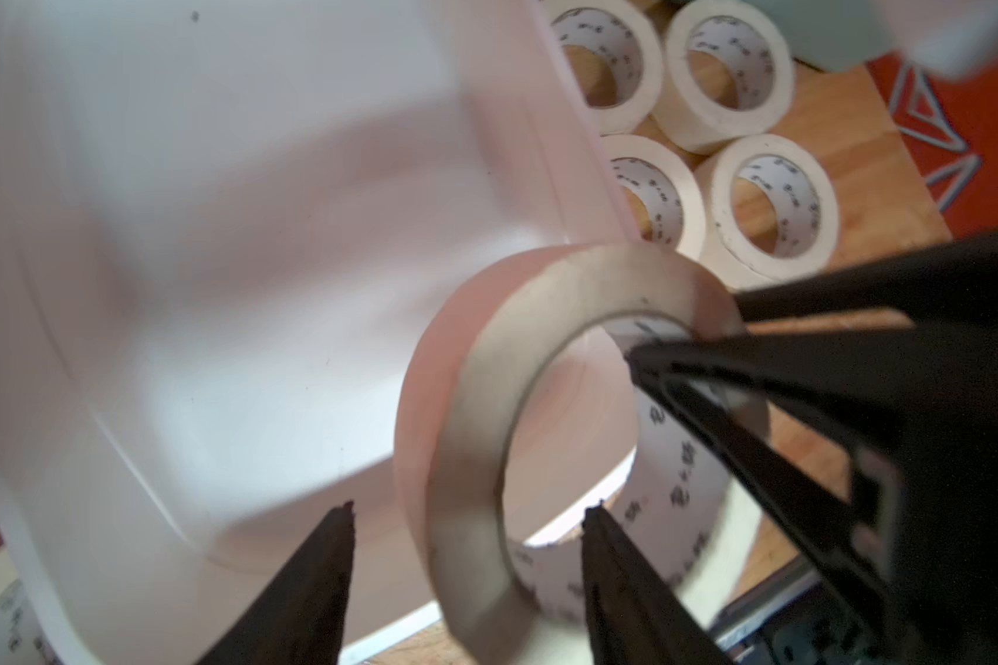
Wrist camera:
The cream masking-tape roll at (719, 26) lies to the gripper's right.
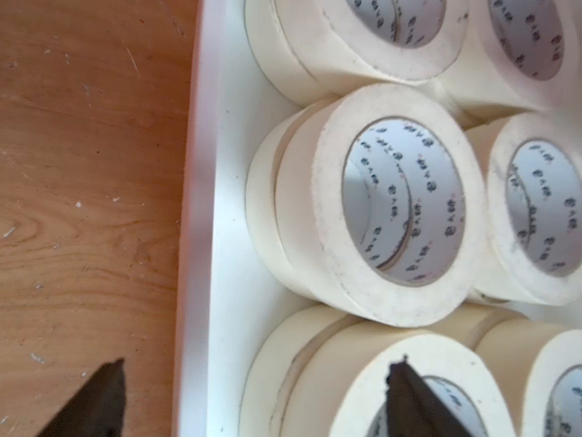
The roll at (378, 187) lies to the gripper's right.
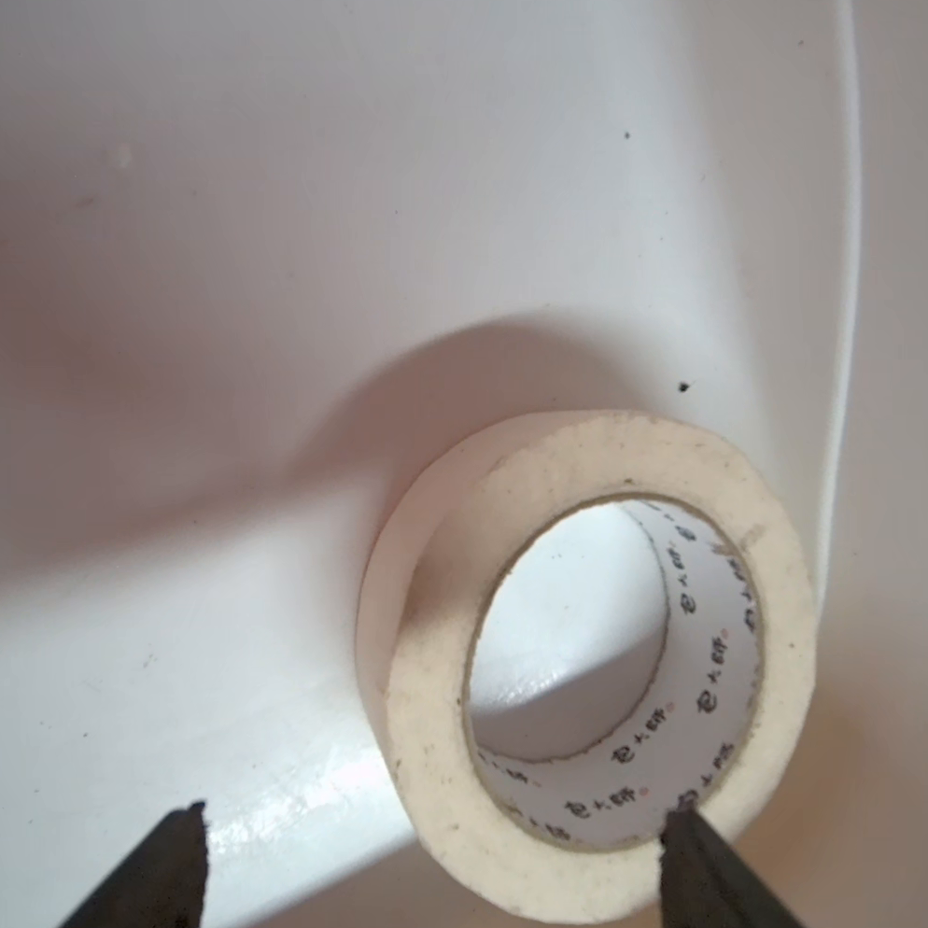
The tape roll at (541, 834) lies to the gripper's right.
